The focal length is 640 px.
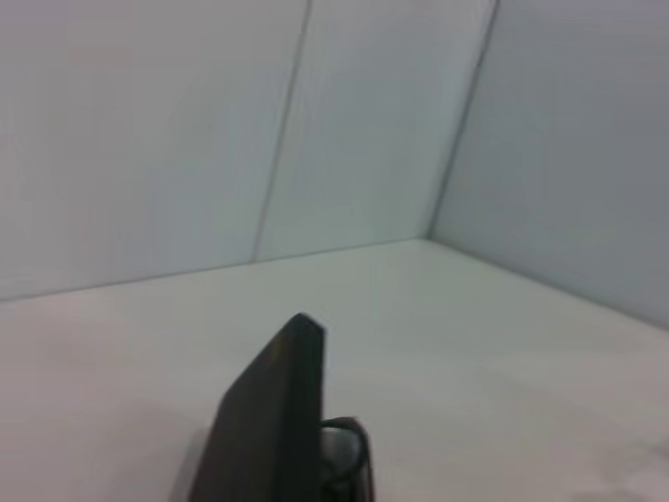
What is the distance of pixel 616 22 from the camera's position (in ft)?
2.53

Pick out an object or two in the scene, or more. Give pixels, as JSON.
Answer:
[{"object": "case lid", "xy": [274, 413]}, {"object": "glasses", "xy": [343, 447]}]

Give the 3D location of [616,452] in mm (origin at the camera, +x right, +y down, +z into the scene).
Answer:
(196, 135, 437)

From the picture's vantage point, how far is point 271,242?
62.7 centimetres

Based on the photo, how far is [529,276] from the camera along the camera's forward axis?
861 millimetres

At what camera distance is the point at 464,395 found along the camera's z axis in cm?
46.1

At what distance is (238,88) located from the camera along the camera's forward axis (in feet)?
1.68

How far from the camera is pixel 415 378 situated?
0.47 m

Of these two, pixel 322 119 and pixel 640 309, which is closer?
pixel 322 119

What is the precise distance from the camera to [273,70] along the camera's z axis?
0.54 metres

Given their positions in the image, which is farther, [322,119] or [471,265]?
[471,265]

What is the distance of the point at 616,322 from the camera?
762 millimetres

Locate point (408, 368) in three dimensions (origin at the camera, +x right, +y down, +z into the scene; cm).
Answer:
(6.0, 8.6, 47.9)

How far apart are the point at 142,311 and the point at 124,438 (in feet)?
0.50

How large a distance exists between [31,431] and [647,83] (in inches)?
29.32

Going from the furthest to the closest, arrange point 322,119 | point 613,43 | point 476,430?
point 613,43 → point 322,119 → point 476,430

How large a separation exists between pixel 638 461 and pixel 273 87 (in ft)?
1.30

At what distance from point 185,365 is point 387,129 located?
0.42 m
